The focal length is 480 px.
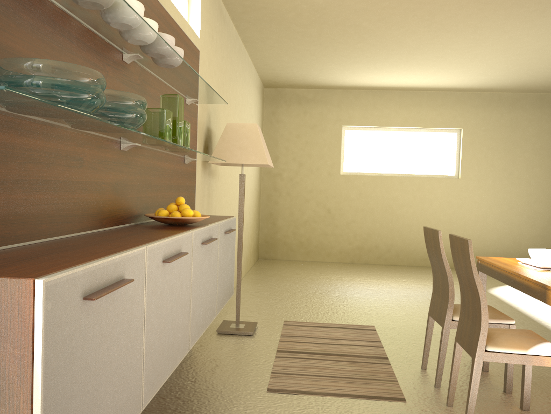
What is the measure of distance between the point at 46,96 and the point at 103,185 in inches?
34.3

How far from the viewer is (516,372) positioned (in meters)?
3.41

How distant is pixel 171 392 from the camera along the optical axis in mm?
2868

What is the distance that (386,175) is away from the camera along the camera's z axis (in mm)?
8292

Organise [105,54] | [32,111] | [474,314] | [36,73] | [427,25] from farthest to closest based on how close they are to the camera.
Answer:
[427,25]
[474,314]
[105,54]
[32,111]
[36,73]

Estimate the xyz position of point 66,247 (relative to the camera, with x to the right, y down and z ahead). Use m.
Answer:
(-0.65, 0.13, 1.49)

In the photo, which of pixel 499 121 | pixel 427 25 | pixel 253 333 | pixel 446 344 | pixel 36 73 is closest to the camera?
pixel 36 73

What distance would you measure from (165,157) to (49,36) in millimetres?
1305

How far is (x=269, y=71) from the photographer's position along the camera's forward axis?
23.5 feet

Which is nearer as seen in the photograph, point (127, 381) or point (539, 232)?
point (127, 381)

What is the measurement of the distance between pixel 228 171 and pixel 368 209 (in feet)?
12.3

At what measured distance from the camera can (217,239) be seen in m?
2.64

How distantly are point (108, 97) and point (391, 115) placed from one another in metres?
7.19

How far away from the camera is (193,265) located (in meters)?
2.26

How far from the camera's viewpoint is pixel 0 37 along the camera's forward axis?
1.35 m

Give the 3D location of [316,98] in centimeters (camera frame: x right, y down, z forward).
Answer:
(70, -187, 825)

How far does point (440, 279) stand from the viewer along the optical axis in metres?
3.20

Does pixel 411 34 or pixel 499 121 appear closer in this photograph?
pixel 411 34

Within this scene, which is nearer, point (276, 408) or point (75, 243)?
point (75, 243)

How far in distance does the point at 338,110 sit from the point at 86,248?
718 centimetres

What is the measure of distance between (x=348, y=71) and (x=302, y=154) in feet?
5.88

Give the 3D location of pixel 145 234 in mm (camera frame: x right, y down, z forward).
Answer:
(-535, 112, 1964)

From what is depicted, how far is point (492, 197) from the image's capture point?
8.07 m
